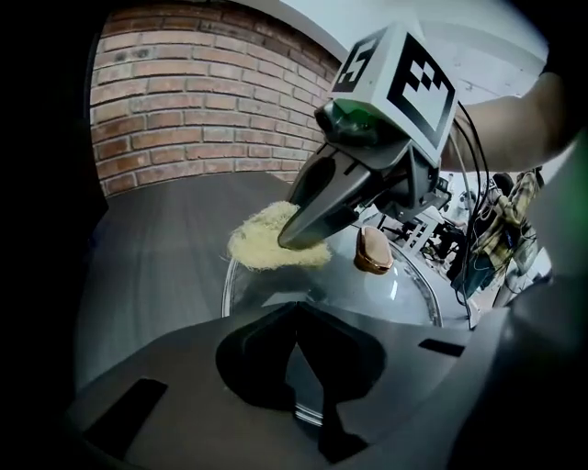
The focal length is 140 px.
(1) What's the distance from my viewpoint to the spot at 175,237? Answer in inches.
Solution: About 7 inches from the camera.
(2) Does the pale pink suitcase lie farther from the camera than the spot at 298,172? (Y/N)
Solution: I can't find the pale pink suitcase in this picture.
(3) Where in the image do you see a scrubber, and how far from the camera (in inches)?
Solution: 271,240, 5 inches
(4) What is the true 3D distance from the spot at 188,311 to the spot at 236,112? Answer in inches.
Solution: Somewhere around 24 inches.
